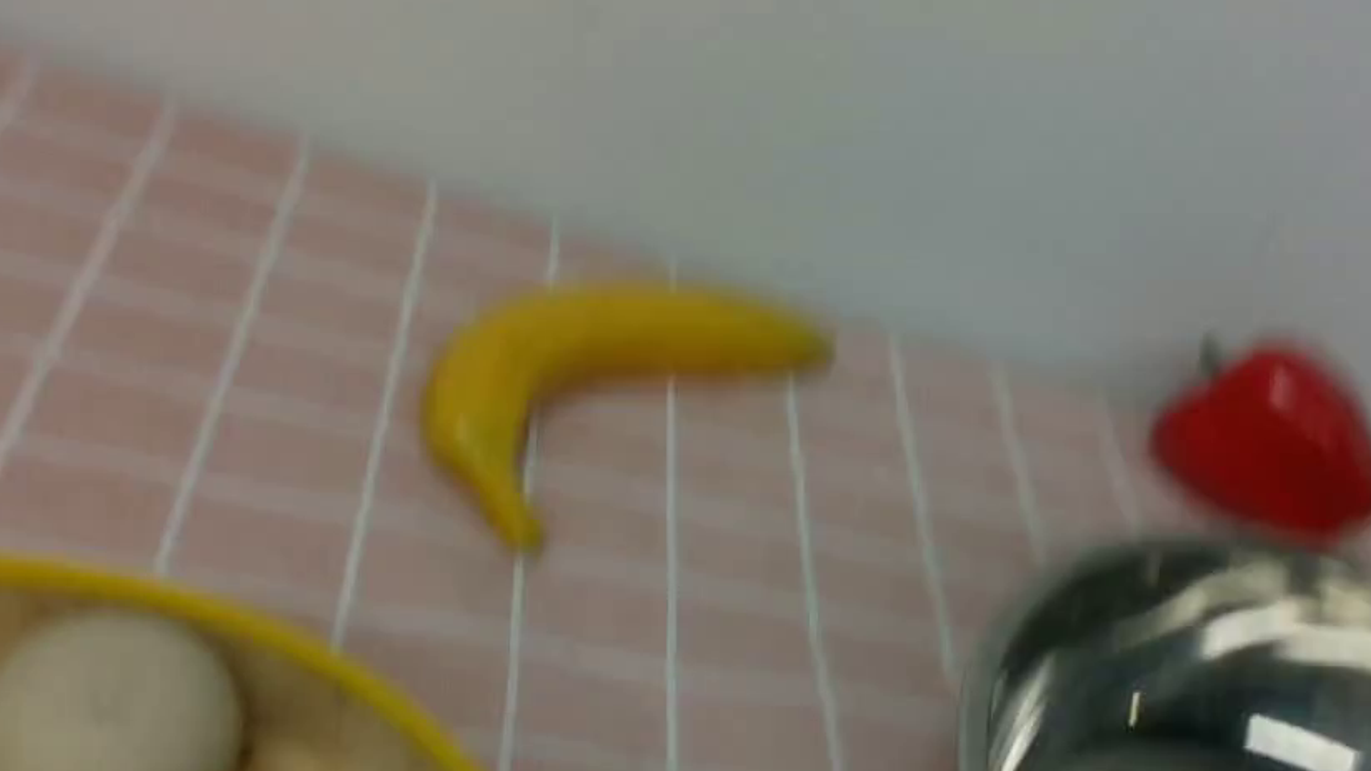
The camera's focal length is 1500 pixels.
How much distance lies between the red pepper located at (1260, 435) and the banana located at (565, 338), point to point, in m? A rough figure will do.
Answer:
0.26
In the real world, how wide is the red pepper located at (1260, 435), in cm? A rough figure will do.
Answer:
8
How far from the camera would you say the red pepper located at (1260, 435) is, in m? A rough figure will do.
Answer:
0.55
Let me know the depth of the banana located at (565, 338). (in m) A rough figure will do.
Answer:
0.47
